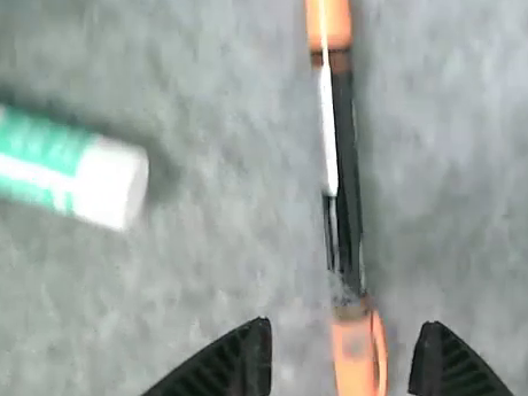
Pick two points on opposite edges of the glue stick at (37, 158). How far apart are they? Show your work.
Actual size ~ 2.2 cm
Edges: (24, 201), (50, 119)
Apparent size = sqrt((50 - 24)**2 + (201 - 119)**2) = 86 px
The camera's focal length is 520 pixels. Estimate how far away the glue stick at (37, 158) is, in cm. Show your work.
Depth = focal length * actual size / apparent size = 520 * 2.2 / 86 = 13.3 cm
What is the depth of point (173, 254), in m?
0.156
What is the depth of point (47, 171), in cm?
12.5
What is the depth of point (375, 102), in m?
0.139
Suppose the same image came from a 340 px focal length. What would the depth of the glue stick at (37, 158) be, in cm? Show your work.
Depth = focal length * actual size / apparent size = 340 * 2.2 / 86 = 8.7 cm
